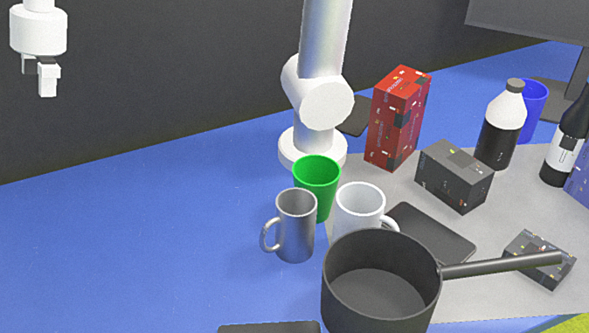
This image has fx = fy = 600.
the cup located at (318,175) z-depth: 106.6 cm
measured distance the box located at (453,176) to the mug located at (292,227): 31.9 cm
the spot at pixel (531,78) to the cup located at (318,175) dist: 66.3 cm
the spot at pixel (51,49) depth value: 87.1 cm
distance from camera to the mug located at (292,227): 93.3 cm
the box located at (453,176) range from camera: 106.3 cm
